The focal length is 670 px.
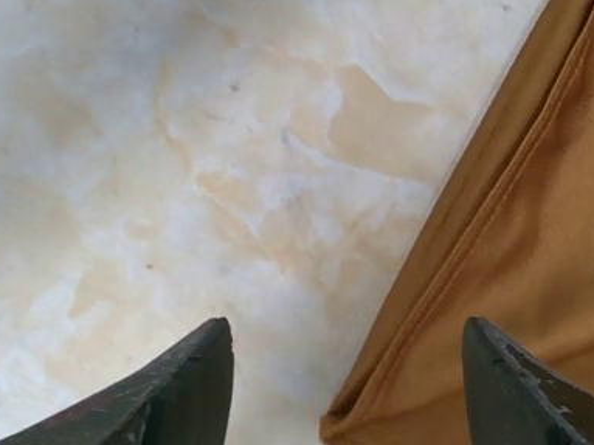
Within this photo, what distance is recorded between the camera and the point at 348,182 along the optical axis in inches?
8.26

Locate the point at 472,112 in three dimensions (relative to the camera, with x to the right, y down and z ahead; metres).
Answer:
(0.056, -0.035, 0.209)

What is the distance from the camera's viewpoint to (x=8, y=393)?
21.1 centimetres

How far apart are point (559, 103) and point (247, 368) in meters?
0.127

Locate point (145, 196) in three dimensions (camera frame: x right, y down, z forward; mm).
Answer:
(-46, -8, 212)

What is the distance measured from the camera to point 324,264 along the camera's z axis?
20.9cm

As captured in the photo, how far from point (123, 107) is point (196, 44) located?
30mm

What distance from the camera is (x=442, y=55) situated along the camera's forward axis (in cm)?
21.0

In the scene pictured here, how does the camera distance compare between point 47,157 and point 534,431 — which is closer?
point 534,431

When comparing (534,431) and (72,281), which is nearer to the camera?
(534,431)

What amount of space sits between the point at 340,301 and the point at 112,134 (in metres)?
0.087

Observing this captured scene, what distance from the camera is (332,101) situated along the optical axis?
211 mm

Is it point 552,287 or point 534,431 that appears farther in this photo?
point 552,287

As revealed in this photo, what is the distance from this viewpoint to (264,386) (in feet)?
0.681

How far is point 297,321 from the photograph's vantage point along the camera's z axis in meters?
0.208

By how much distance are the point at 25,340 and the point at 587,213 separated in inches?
6.98

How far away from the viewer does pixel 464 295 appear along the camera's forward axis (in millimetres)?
202

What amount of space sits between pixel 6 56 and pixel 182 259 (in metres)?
0.082

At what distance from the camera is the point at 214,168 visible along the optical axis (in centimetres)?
21.2

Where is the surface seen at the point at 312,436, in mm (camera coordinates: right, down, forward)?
(5, 66, 206)
